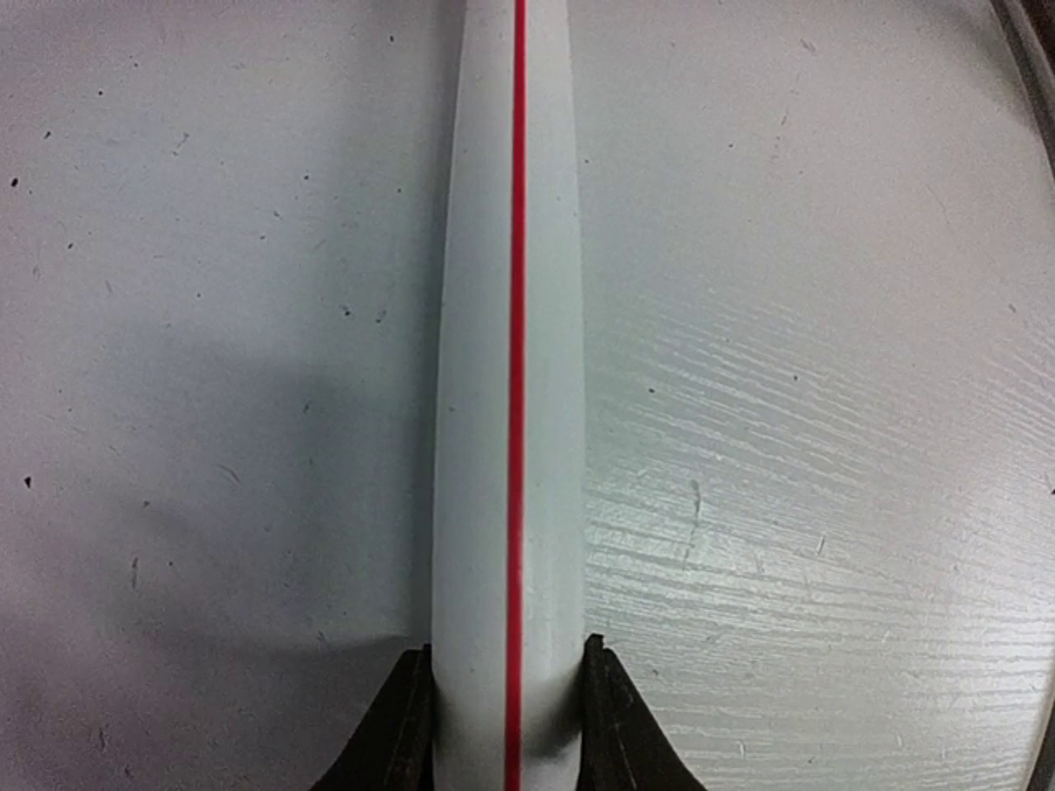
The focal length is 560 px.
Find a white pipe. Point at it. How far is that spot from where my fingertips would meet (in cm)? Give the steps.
Where the fingertips would meet: pixel (515, 668), depth: about 9.4 cm
White pipe: pixel (478, 650), depth: about 8.5 cm
Ahead = object depth - fingertip depth = 8.5 - 9.4 = -0.9 cm
Right of the fingertips: about -0.6 cm
Down from the fingertips: about -0.8 cm
Straight-line distance = sqrt(ahead^2 + right^2 + down^2) = sqrt((-0.9)^2 + (-0.6)^2 + (-0.8)^2) = 1.3 cm
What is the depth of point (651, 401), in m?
0.112
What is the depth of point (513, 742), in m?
0.076
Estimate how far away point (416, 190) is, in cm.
12.0
